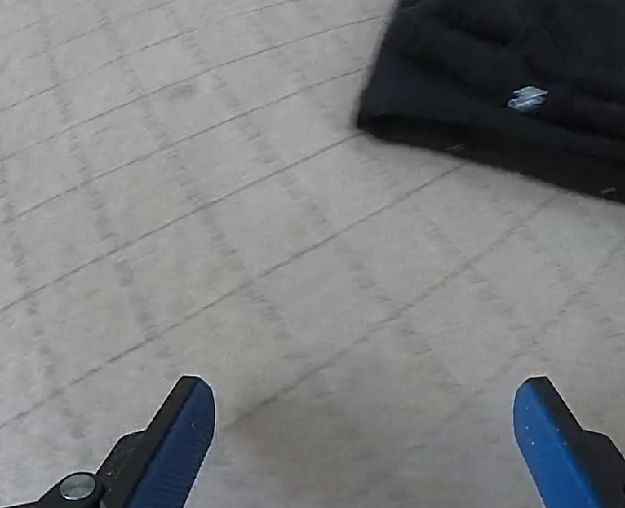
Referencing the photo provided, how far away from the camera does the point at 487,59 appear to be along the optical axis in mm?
170

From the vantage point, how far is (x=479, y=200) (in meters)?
0.19

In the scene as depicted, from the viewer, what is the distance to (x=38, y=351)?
0.444 feet

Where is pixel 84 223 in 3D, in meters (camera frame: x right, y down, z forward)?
(-0.080, -0.011, 0.163)

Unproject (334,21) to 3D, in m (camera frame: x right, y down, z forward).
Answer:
(0.010, -0.123, 0.245)

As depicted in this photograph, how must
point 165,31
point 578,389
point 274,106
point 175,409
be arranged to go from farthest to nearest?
1. point 165,31
2. point 274,106
3. point 578,389
4. point 175,409

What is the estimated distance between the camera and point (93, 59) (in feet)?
0.70

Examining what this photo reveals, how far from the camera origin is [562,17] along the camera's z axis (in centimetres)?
18.0

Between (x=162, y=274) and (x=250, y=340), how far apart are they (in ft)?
0.12

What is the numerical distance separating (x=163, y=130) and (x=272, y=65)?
0.203 ft

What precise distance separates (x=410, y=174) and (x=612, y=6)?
15.1cm

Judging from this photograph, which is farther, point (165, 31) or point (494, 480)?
point (165, 31)

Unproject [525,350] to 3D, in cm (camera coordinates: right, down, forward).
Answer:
(6.9, 3.2, 15.1)

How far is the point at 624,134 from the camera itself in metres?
0.17

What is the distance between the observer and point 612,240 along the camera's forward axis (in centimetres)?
18.2

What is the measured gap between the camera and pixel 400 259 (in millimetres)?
167

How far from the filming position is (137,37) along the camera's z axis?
22.6 cm

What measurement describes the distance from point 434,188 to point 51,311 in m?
0.14

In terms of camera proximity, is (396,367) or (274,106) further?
(274,106)

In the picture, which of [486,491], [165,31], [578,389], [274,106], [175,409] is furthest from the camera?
[165,31]

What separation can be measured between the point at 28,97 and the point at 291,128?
4.94 inches

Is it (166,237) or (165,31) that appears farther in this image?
(165,31)

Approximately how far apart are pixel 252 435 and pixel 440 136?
132 mm
